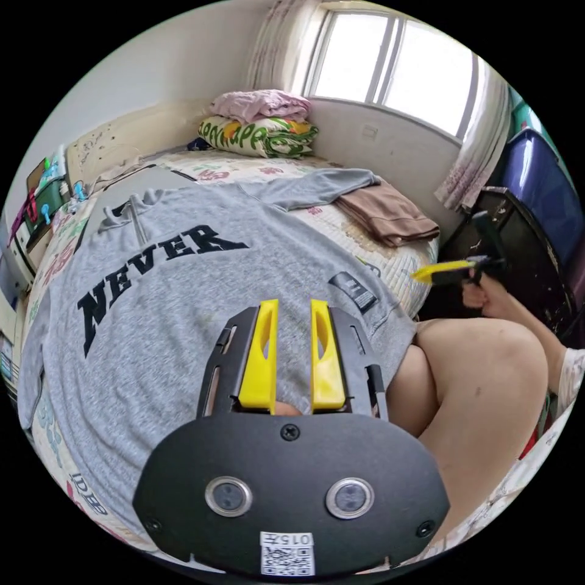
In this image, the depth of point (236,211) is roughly 43 cm.
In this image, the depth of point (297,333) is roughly 25 cm.
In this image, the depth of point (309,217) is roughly 53 cm.
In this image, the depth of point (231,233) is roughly 36 cm.
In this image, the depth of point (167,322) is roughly 22 cm.
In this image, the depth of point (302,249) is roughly 36 cm.
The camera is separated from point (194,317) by 24 cm.
